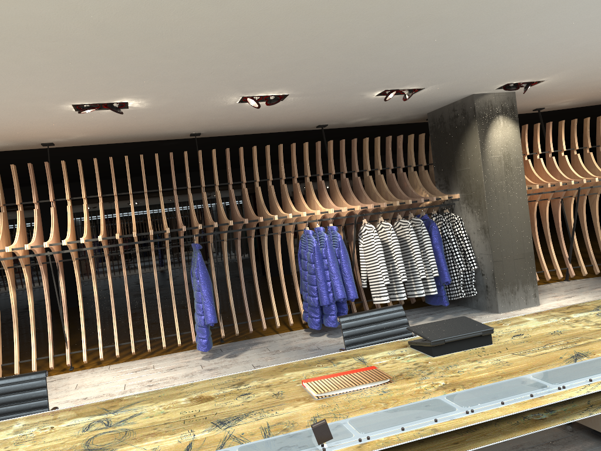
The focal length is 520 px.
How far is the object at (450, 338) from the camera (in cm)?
274.4
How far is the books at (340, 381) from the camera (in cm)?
233.9
